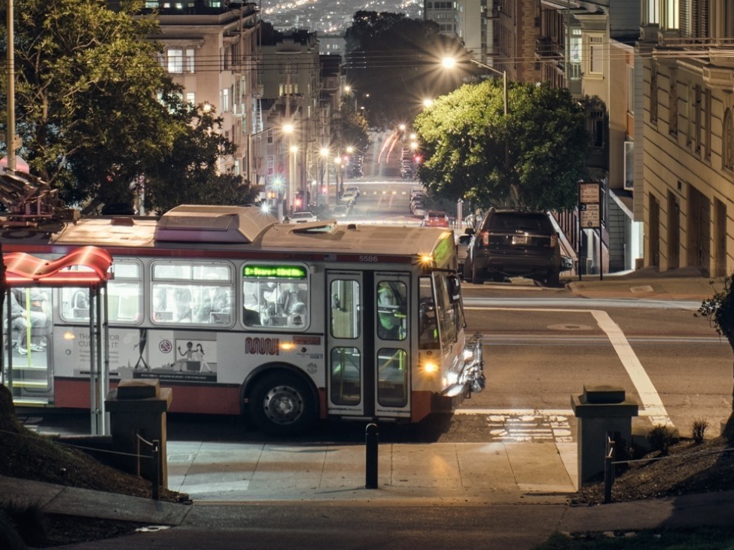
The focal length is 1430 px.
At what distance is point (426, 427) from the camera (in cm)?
2111

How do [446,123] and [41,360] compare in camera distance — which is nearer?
[41,360]

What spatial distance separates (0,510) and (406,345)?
844 cm

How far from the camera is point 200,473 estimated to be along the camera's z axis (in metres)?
18.1

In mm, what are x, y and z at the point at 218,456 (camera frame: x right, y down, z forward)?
(-1995, 2440, 19185)

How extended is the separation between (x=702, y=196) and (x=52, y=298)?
27.8m

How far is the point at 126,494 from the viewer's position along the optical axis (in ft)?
49.4

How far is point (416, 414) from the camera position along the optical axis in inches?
785

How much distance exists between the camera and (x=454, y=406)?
2039 centimetres

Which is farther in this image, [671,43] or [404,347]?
[671,43]

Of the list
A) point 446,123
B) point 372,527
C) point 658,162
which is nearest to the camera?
point 372,527

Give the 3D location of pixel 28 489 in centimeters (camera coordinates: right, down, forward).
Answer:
(-334, 212, 1407)

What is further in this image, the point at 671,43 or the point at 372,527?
the point at 671,43

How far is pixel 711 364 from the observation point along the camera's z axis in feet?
81.1

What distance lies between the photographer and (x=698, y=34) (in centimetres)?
4233

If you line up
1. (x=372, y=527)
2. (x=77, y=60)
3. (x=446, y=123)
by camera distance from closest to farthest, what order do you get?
1. (x=372, y=527)
2. (x=77, y=60)
3. (x=446, y=123)

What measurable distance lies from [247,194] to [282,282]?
130ft

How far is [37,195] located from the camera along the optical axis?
21790mm

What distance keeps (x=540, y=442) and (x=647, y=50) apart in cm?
3219

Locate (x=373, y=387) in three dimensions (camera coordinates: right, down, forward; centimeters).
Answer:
(10, 159, 2011)

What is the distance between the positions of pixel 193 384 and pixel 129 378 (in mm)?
933

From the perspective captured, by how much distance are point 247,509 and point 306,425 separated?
5.68 metres

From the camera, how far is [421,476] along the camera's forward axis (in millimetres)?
17938
